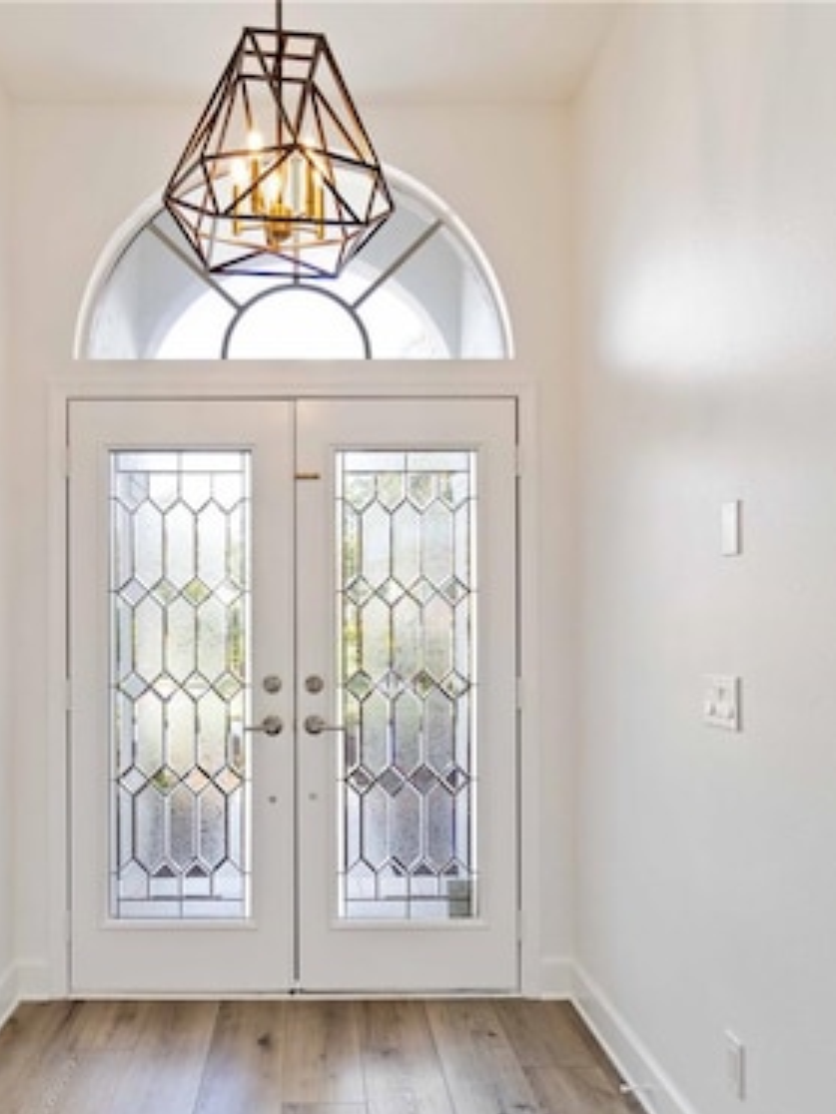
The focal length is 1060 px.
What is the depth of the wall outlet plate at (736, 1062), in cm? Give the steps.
Opposite edges: (735, 1034), (740, 1100)
Real span ≈ 13.6 cm
Span in pixels = sqrt((740 - 735)^2 + (1100 - 1034)^2) = 66 px
Depth = focal length * real span / span in pixels = 1060 * 13.6 / 66 = 218.4 cm
